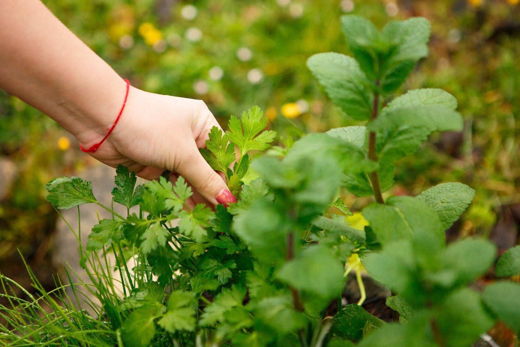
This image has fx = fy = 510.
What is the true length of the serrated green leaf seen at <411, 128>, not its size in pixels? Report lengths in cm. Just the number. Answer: 5.9
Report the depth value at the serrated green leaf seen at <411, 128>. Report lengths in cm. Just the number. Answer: 36.7
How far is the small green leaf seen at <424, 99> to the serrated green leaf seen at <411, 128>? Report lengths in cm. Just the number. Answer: 3.5
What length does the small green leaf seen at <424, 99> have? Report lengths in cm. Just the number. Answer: 5.1
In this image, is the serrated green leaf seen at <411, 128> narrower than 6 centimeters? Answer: Yes
